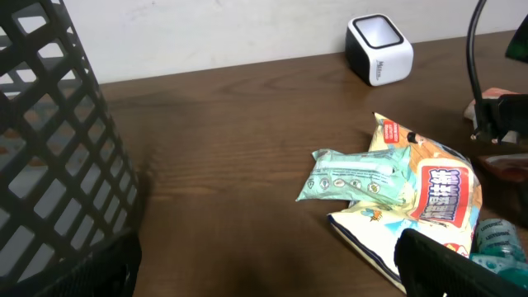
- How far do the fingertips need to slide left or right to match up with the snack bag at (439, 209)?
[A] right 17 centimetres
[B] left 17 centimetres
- A
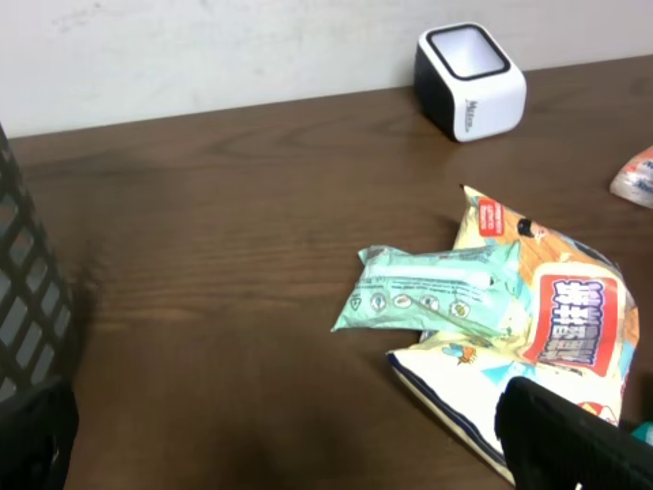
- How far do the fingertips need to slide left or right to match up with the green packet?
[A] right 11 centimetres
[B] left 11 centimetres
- A
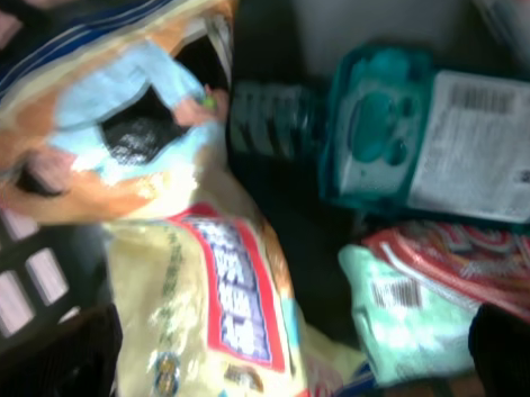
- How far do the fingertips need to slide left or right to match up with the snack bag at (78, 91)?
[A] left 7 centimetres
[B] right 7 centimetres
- A
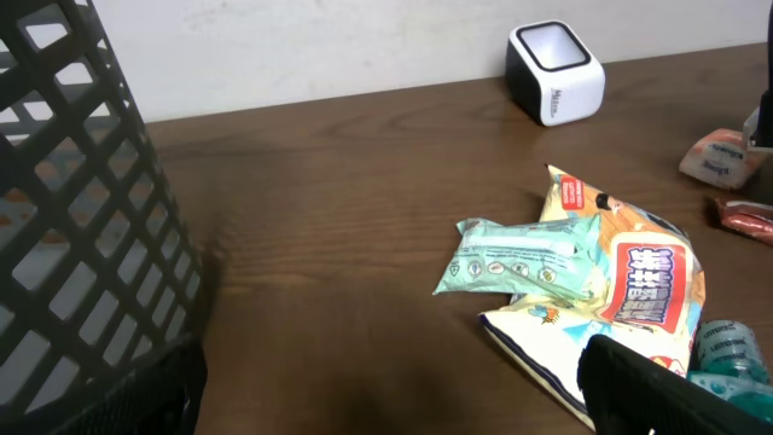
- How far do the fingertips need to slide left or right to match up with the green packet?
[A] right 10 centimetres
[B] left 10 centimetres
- A
